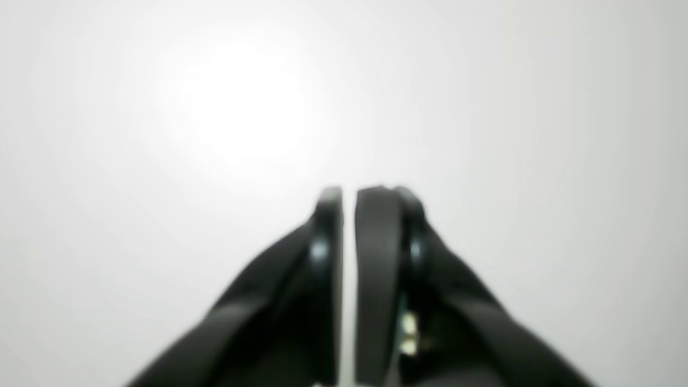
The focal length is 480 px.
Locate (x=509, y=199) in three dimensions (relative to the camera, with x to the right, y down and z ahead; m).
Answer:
(0.067, 0.003, 0.193)

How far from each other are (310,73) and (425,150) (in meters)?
0.056

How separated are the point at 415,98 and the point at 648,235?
0.364 ft

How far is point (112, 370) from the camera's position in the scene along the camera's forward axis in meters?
0.179

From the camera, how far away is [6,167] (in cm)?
18.8

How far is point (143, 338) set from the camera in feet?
0.592

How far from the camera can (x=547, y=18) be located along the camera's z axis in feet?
0.679

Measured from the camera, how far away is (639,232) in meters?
0.190

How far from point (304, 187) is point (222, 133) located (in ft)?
0.126

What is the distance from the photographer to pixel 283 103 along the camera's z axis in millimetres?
197

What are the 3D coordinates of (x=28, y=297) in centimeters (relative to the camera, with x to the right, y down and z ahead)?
(-12.1, 4.0, 18.4)

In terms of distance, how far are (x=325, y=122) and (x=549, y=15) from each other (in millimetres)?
105

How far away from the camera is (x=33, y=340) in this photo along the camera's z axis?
0.599 feet

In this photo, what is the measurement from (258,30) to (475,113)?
94mm

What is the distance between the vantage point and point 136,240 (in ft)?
0.611

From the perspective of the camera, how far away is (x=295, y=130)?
0.195m

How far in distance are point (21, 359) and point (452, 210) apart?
0.580 feet

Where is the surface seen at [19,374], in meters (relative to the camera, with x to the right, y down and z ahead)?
(-0.124, 0.069, 0.181)
